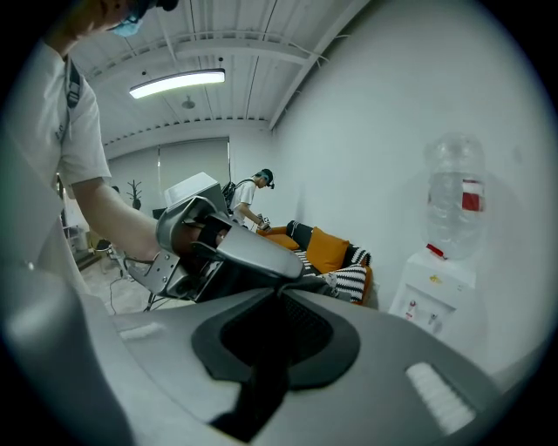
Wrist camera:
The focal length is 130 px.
(1) I want to know how far the point at (314, 224) is from the camera. Reply in plain English.
Solution: The point at (314, 224) has a depth from the camera of 165 centimeters.
(2) Figure out whether the point at (269, 243) or the point at (289, 146) is nearer the camera. Reply in plain English.
Solution: Weighing the point at (289, 146) against the point at (269, 243) for camera distance, the nearer is the point at (269, 243).
(3) How far does the point at (384, 239) lie from the point of view of this shot? Reply in plain English.
Solution: The distance from the camera to the point at (384, 239) is 77 centimeters.
(4) Which is further into the scene, the point at (258, 253) or the point at (187, 115)? Reply in plain English.
Solution: Looking at the point at (258, 253) and the point at (187, 115), the one further back is the point at (187, 115).
(5) How far back from the lens is the point at (352, 219)? Reply in plain English.
Solution: The distance between the lens and the point at (352, 219) is 104 centimeters.
